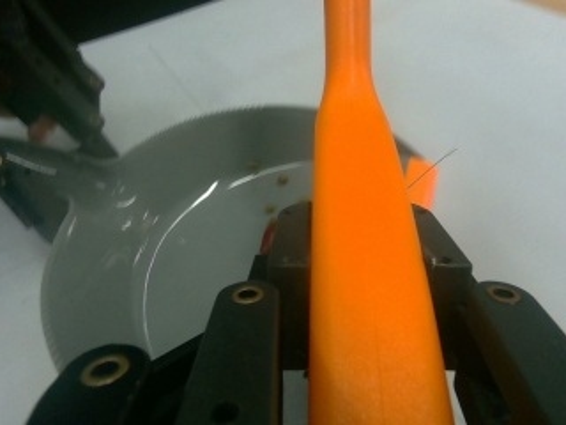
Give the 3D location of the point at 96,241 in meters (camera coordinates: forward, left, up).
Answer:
(0.183, 0.085, -0.013)

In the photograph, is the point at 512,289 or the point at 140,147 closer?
the point at 512,289

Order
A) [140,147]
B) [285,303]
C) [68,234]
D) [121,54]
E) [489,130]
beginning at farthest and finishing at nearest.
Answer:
[121,54] → [489,130] → [140,147] → [68,234] → [285,303]

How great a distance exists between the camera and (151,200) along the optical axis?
208 mm

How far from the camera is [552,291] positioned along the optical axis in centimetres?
15.8

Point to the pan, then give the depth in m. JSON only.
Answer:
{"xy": [163, 239], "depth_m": 0.212}

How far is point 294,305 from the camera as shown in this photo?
80 mm

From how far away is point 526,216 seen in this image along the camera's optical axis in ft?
0.61

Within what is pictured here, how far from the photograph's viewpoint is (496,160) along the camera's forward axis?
0.21 metres

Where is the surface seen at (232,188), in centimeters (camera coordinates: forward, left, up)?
(22.8, 2.9, 1.4)

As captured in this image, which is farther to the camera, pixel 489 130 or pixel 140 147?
pixel 489 130

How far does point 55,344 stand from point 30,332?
2.26 inches

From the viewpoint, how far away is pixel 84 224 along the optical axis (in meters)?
0.18

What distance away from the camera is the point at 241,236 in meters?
0.20

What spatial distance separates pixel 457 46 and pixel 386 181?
10.45 inches

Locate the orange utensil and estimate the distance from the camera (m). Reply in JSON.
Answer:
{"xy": [365, 204], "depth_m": 0.085}

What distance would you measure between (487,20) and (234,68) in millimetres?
220

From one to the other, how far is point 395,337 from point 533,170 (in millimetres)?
188

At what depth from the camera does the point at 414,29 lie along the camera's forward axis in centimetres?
31.9
